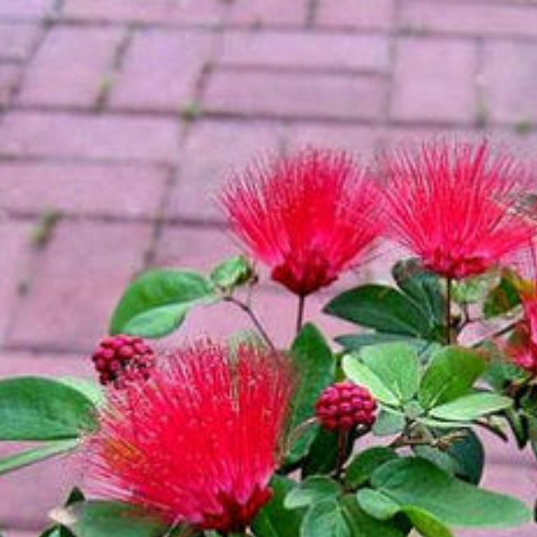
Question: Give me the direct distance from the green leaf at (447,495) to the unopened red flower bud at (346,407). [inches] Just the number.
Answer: 1.5

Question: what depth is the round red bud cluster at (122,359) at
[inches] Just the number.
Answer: 26.8

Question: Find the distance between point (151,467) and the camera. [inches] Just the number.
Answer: 24.6

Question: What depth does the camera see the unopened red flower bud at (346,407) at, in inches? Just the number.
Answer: 25.7

